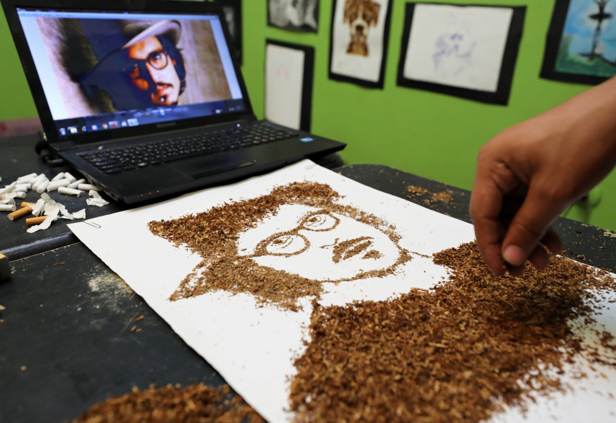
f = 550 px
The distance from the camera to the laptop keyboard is 77.7 cm.
